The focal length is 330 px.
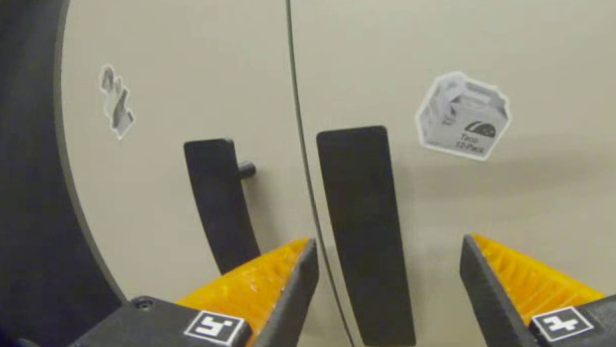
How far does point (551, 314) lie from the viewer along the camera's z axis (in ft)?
0.211

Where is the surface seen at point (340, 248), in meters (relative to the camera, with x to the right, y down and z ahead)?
(0.014, 0.040, 0.149)

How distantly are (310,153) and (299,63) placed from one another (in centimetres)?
5.6

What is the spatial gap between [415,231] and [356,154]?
0.069 metres

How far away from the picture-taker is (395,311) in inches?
6.04

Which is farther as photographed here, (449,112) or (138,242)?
(138,242)

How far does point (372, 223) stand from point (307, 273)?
0.130 feet

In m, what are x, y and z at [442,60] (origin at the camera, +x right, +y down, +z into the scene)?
(0.066, -0.063, 0.141)

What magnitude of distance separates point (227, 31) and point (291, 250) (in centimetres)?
14.3

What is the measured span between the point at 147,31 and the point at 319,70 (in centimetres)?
13.8

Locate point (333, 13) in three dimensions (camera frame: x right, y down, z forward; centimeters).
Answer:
(1.0, -9.6, 15.2)

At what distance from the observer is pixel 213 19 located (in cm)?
17.4

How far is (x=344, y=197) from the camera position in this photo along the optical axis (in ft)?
0.463

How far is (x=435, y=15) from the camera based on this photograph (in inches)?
5.32

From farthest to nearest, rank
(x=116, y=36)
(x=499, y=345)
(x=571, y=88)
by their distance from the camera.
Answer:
1. (x=116, y=36)
2. (x=571, y=88)
3. (x=499, y=345)

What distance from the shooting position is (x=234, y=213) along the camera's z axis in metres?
0.160

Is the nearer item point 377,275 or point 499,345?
point 499,345

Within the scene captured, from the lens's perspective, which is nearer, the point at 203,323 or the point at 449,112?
the point at 203,323

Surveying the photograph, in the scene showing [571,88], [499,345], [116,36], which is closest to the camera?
[499,345]

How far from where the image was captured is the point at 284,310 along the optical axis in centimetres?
10.4

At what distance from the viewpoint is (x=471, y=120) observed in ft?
0.473

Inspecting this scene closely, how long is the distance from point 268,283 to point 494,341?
8.5cm

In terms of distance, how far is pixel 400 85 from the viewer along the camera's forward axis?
0.495ft
